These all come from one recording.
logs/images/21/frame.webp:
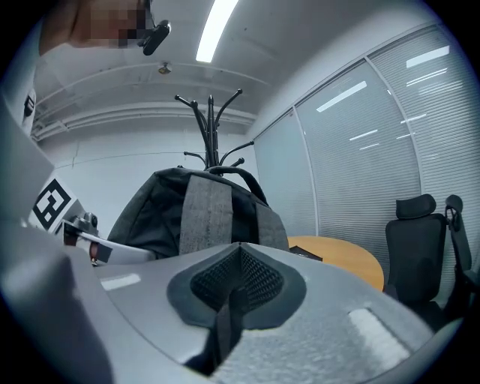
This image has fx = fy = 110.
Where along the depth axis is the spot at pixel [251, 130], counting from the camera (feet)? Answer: By my estimate, the spot at pixel [251, 130] is 7.1 ft from the camera.
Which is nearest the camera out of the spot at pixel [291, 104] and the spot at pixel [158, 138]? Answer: Comparing how far the spot at pixel [291, 104] and the spot at pixel [158, 138] are from the camera, the nearer is the spot at pixel [291, 104].
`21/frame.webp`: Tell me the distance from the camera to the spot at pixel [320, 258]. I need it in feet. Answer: Relative to the camera, the spot at pixel [320, 258] sits at a depth of 1.7 ft.
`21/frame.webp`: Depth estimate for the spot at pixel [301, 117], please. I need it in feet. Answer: The spot at pixel [301, 117] appears at a camera distance of 4.0 ft.
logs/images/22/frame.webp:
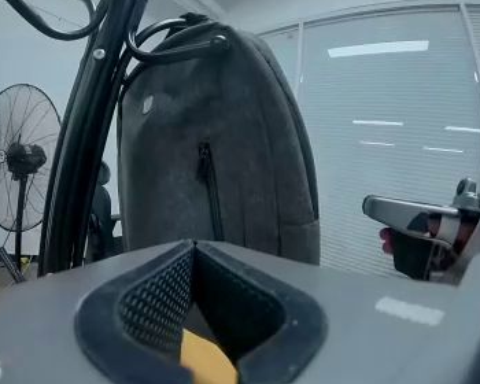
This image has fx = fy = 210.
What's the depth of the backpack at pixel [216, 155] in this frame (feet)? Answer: Seen from the camera, the backpack at pixel [216, 155] lies at a depth of 0.7 ft.
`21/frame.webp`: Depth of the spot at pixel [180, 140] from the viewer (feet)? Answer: The depth of the spot at pixel [180, 140] is 5.9 ft.
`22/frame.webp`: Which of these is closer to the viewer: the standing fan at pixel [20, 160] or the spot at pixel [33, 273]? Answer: Checking the standing fan at pixel [20, 160] against the spot at pixel [33, 273], the one with less depth is the standing fan at pixel [20, 160].
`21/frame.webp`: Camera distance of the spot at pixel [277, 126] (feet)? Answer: Looking through the camera, the spot at pixel [277, 126] is about 5.2 ft away.
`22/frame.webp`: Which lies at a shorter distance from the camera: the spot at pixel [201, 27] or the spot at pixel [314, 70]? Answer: Between the spot at pixel [201, 27] and the spot at pixel [314, 70], the one more in the foreground is the spot at pixel [201, 27].
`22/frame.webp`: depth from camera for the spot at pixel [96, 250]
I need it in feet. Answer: Along the camera's viewing axis, the spot at pixel [96, 250] is 3.5 ft out.
